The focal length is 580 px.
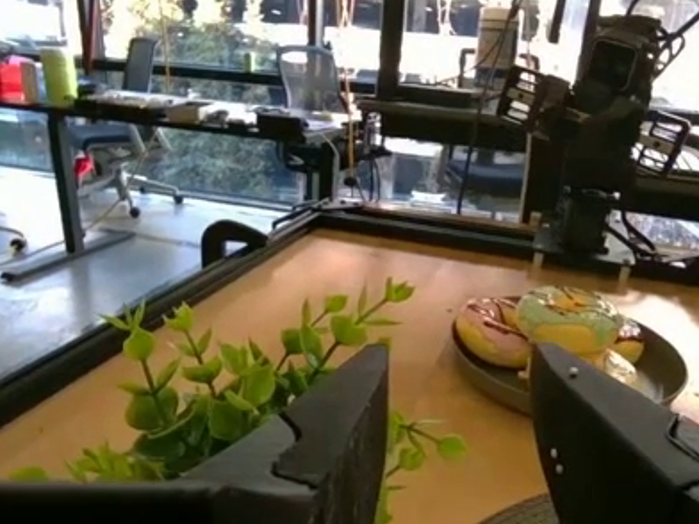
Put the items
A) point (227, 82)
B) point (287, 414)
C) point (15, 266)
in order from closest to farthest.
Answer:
point (287, 414) → point (15, 266) → point (227, 82)

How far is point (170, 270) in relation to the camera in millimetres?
3119

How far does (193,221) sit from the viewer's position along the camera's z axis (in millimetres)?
3902

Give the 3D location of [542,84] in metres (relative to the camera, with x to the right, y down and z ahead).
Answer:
(0.196, -0.179, 0.567)

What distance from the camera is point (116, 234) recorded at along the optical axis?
11.726 feet

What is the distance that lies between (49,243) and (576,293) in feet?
11.332

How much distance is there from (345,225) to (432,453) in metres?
0.497

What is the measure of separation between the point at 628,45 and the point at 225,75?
353.3 cm

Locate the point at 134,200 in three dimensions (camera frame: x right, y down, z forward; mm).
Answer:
(-1488, -429, 4223)

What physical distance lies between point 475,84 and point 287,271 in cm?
68.6

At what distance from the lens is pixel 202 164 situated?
411.4 centimetres

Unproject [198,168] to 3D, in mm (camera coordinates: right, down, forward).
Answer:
(-1028, -647, 4137)

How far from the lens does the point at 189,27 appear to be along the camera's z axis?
3.782 m

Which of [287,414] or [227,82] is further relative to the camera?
[227,82]

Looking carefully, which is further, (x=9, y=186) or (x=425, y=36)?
(x=9, y=186)

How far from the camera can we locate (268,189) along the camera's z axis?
13.122 ft

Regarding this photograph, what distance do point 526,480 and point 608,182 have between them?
0.439 meters

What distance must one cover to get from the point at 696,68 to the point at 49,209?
3.872 meters

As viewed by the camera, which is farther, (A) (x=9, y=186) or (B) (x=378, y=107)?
(A) (x=9, y=186)

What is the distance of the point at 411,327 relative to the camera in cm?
55.2

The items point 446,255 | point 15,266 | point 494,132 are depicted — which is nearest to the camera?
point 446,255

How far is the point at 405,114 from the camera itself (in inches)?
44.52

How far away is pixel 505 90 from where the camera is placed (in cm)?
59.4
